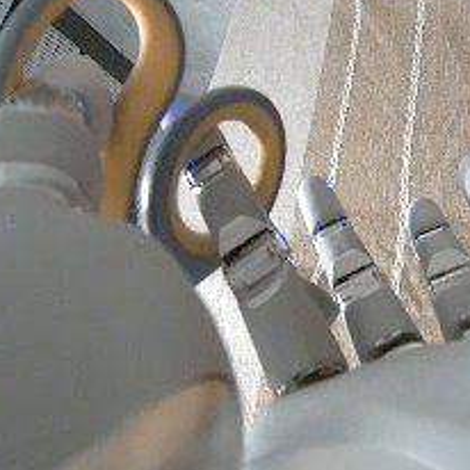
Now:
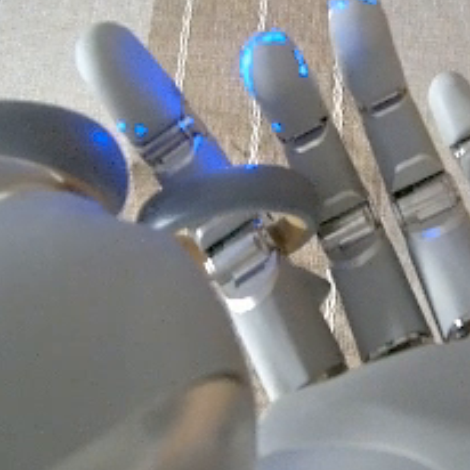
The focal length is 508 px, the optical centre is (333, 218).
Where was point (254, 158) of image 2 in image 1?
[397, 258]
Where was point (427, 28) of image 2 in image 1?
out of view
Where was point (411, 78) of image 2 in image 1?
out of view
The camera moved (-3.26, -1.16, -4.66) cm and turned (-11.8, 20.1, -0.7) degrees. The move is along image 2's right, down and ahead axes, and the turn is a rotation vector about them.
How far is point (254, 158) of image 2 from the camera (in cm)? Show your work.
In image 1: (397, 258)
Lens distortion: small, but non-square pixels can throw off triangulation
Depth ≈ 64.0 cm
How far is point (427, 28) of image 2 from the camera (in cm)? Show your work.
In image 1: out of view, so can't triangulate
Depth ≈ 65.8 cm
